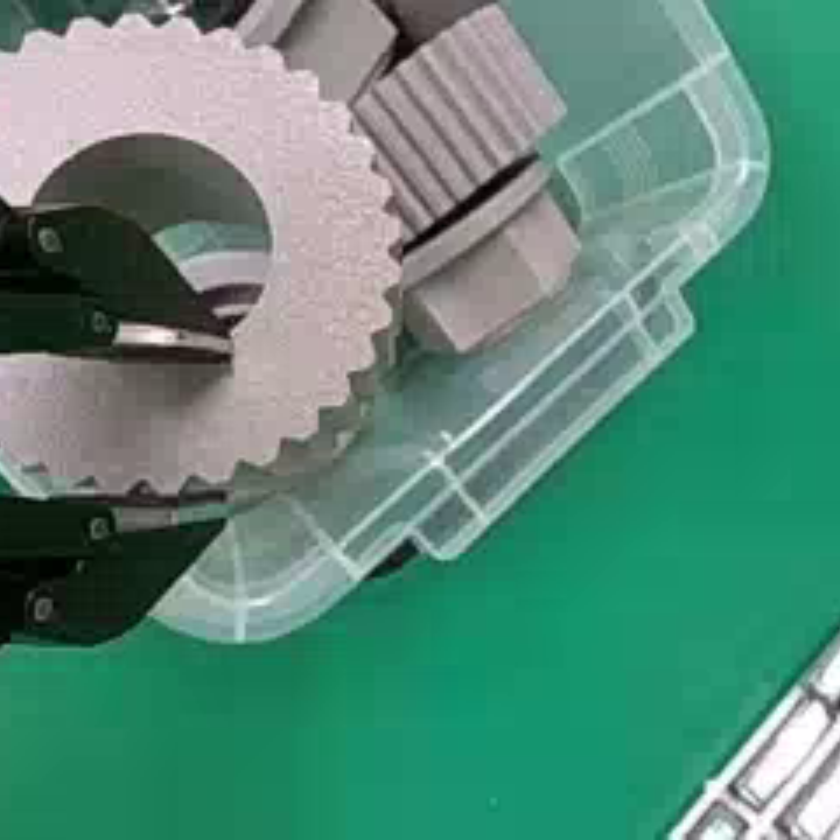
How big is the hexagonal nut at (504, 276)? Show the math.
Physical size: about 8.0 cm
Opposite edges: (418, 341), (569, 228)
Size in the image = sqrt((569 - 418)^2 + (341 - 228)^2) = 189 px
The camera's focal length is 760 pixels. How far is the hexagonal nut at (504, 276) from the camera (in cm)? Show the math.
Depth = focal length * physical size / size in the image = 760 * 8.0 / 189 = 32.2 cm
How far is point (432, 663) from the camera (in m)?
0.401
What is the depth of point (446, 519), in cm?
25.8
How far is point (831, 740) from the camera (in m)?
0.437
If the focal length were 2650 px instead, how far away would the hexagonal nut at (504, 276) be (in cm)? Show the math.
Depth = focal length * physical size / size in the image = 2650 * 8.0 / 189 = 112.2 cm
